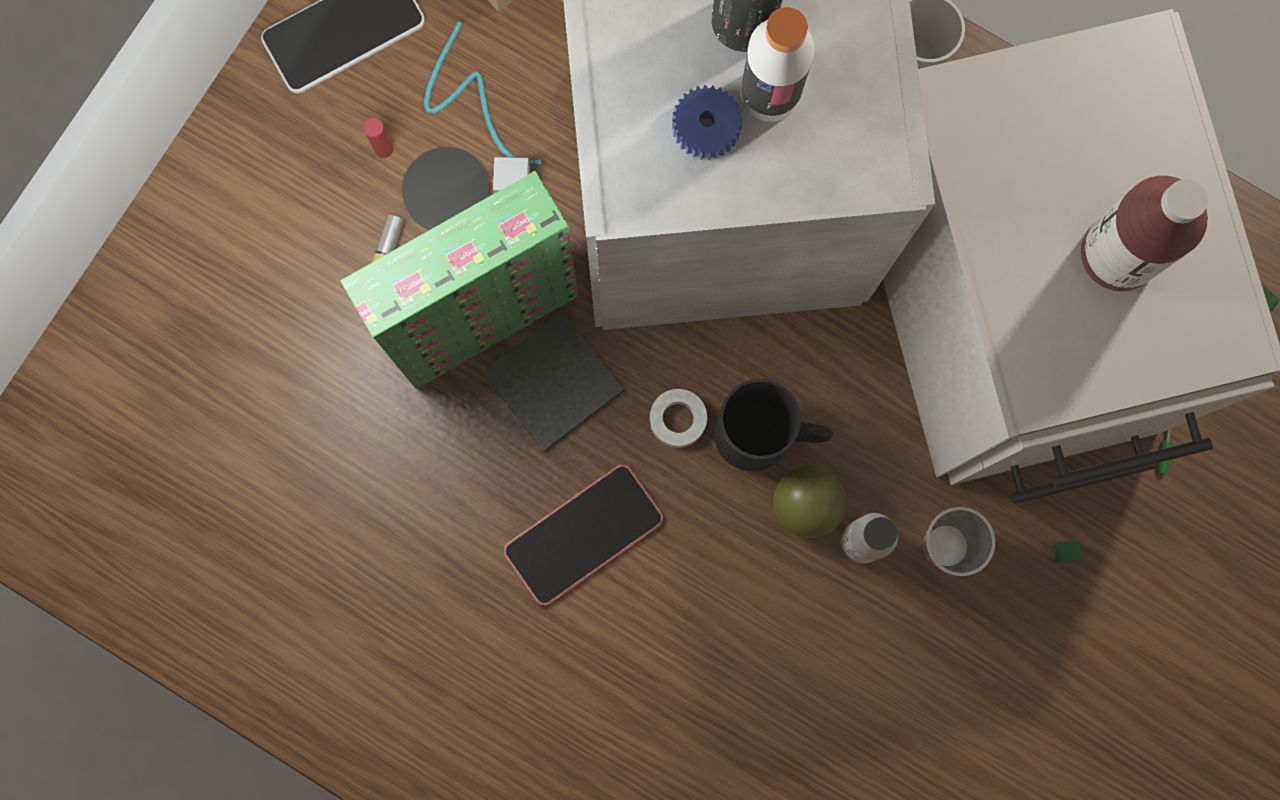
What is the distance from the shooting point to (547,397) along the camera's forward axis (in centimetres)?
171.2

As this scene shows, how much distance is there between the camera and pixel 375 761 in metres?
1.668

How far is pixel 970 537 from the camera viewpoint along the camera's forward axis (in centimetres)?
168.4

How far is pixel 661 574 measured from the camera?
1.696m

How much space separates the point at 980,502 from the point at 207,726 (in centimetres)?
116.4

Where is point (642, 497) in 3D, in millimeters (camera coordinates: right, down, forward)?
(3, 98, 1699)

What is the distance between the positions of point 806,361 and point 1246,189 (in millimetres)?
494

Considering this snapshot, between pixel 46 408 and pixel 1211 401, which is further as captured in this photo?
pixel 46 408

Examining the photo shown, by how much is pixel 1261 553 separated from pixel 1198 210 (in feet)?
1.937

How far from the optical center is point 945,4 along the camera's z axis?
170.0 cm

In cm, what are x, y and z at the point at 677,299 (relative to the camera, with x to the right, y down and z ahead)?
(3.6, -9.6, 161.6)

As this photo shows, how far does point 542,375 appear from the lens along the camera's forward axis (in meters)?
1.715

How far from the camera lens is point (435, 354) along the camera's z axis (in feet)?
5.323

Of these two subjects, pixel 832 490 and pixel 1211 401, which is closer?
pixel 1211 401

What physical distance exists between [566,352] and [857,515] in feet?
1.106

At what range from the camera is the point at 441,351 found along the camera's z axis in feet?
5.330

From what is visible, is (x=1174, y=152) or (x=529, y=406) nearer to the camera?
(x=1174, y=152)
